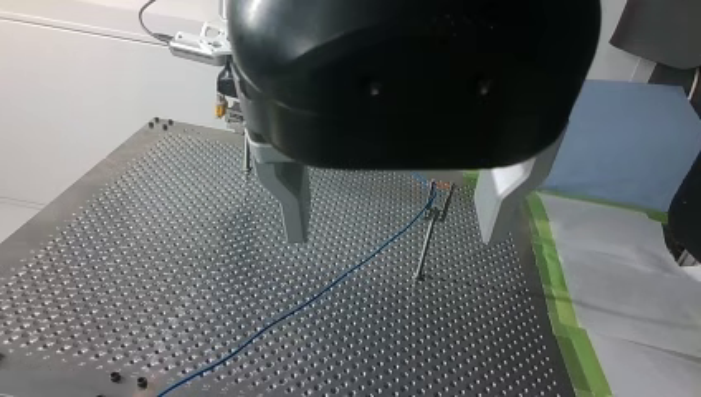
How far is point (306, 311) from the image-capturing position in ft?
2.220

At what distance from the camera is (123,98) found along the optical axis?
5.258 ft

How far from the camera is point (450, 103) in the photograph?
0.087 m

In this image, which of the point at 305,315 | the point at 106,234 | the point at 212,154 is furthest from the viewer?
the point at 212,154

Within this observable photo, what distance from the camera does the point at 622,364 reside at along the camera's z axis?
26.84 inches

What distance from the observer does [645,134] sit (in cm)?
129.3

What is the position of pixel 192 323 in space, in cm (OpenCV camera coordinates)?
(-20.5, 13.6, 63.0)

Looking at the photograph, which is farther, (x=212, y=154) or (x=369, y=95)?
(x=212, y=154)

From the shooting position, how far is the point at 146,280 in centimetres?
68.2

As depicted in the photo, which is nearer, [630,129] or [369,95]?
[369,95]

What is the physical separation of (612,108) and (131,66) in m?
1.401

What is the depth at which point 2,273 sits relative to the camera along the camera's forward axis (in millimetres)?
652

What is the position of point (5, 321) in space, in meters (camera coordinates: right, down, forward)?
(-0.410, 0.126, 0.588)

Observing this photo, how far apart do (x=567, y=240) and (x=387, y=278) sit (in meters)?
0.395

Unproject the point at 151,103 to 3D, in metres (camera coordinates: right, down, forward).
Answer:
(-0.650, -0.351, 1.598)

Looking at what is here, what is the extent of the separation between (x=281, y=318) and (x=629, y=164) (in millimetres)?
983

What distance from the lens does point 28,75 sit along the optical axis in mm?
1595

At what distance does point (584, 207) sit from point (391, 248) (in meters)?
0.492

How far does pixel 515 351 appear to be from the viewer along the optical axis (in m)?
0.671

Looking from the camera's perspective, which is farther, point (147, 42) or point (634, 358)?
point (147, 42)

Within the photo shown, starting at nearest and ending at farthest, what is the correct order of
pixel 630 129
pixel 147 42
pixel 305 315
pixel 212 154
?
pixel 305 315 → pixel 212 154 → pixel 630 129 → pixel 147 42

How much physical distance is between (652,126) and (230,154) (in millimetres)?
1070

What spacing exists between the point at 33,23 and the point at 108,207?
106.2 cm
